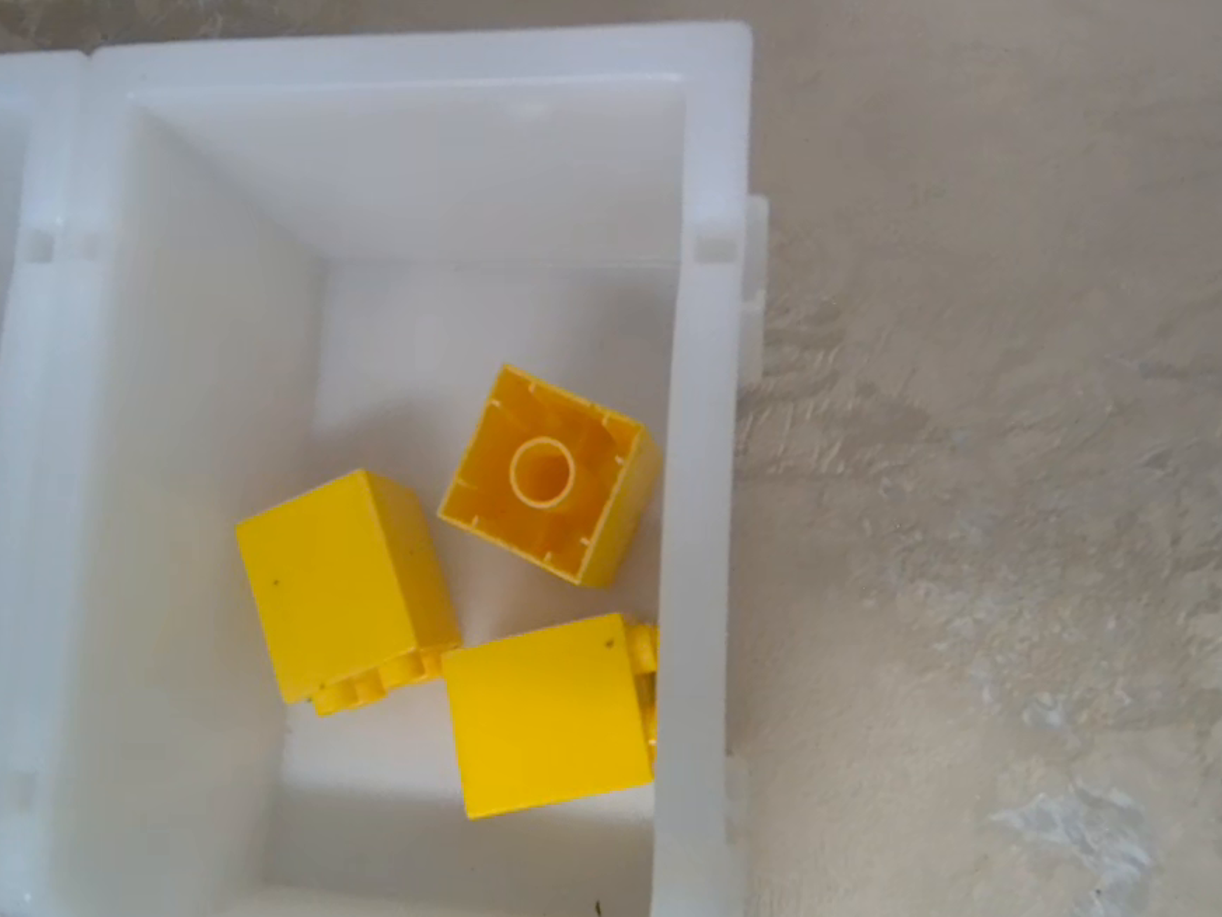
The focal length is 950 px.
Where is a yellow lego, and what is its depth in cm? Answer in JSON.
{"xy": [557, 469], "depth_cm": 19.5}
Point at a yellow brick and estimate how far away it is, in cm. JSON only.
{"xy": [548, 691], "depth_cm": 19.1}
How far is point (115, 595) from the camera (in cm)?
17.3
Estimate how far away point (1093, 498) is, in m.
0.208
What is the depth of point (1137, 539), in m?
0.206
